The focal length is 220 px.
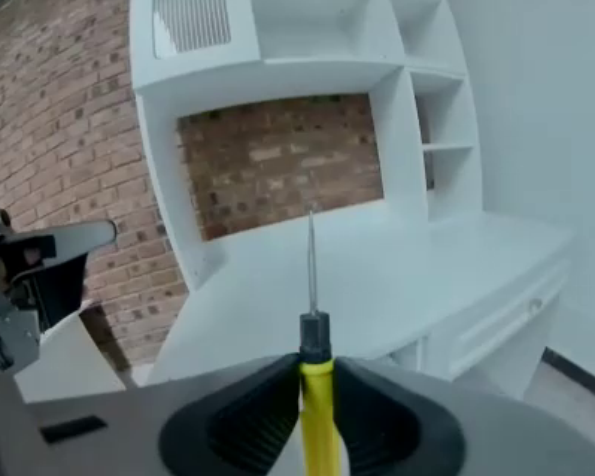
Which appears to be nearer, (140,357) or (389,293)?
(389,293)

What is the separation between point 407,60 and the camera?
1.680 feet

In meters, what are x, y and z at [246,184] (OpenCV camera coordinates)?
(-0.182, -0.190, 0.796)

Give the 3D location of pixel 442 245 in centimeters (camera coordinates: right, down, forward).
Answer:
(34.9, 1.6, 47.8)

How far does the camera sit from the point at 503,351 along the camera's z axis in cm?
56.1

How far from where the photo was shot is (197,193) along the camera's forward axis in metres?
0.77

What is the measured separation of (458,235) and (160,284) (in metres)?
1.02

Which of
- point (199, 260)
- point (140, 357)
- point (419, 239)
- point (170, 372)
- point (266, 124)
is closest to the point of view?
point (170, 372)

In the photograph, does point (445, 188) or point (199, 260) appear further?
point (445, 188)

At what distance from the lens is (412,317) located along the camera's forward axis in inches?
11.28

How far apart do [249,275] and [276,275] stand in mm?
82

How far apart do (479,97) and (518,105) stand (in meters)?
0.18

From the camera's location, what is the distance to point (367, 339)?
10.71 inches

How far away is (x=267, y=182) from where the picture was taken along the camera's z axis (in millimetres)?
808

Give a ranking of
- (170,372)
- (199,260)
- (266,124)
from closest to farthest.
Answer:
(170,372) → (199,260) → (266,124)

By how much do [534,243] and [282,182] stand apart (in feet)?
2.58

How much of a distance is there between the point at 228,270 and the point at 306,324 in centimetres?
57.6

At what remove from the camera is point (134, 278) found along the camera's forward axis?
0.79 meters

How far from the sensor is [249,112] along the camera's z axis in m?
0.74

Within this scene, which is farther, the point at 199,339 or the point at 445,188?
the point at 445,188

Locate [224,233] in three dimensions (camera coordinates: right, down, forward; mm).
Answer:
(-267, -17, 817)

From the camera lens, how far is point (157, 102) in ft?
1.66

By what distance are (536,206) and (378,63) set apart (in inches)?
31.68
